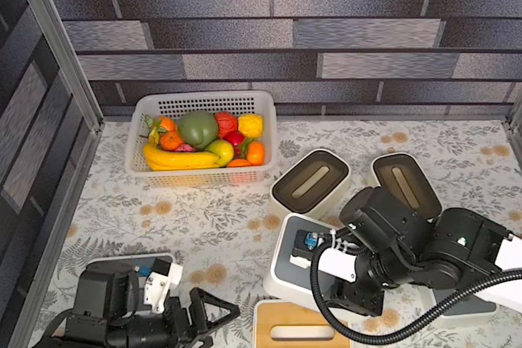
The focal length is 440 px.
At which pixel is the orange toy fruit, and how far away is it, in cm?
(255, 152), 108.5 cm
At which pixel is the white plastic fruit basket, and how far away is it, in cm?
(177, 137), 110.0 cm
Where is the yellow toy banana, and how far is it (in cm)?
(157, 160), 102.0 cm
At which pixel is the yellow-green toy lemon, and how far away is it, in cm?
(222, 147), 106.1 cm
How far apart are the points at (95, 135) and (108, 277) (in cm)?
83.2
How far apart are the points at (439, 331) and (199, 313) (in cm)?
52.0
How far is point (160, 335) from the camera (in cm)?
58.3
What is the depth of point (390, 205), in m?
0.51
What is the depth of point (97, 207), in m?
1.05
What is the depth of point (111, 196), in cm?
107.4
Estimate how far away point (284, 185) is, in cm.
103.2
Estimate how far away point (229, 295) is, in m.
0.92
